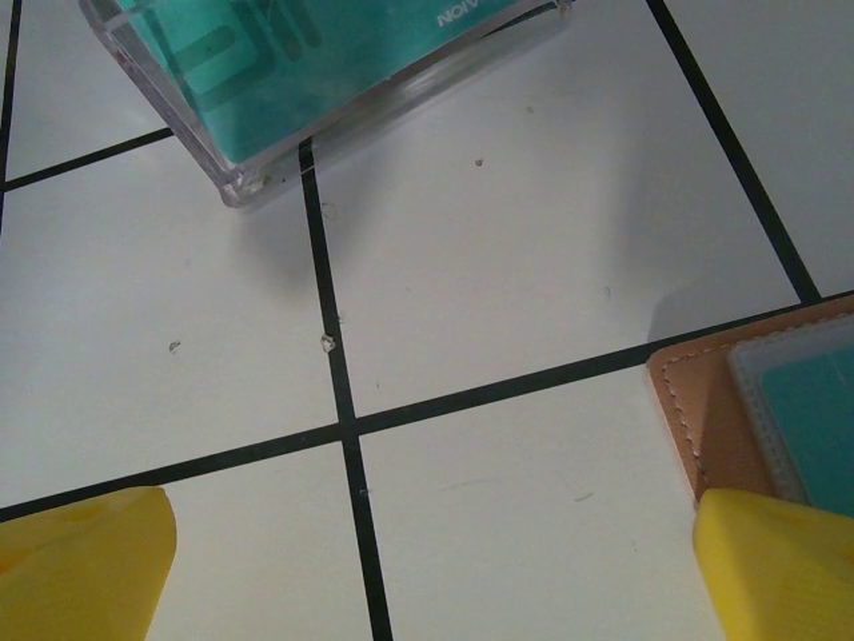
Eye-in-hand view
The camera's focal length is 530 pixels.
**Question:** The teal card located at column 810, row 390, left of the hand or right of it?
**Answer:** right

